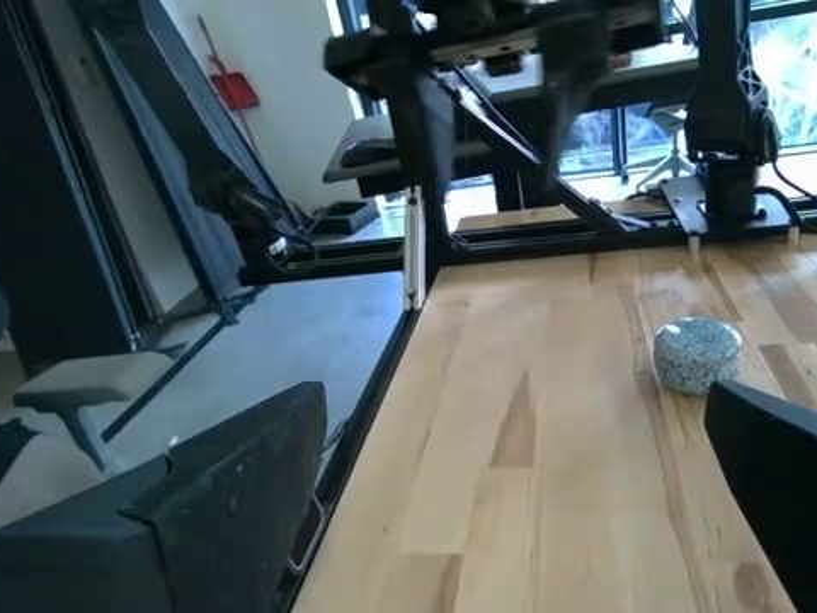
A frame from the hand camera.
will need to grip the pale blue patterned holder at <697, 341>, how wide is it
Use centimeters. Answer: The real-world width of the pale blue patterned holder at <697, 341> is close to 5.9 cm.
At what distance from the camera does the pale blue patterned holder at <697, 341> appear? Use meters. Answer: The distance between the lens and the pale blue patterned holder at <697, 341> is 0.408 m.
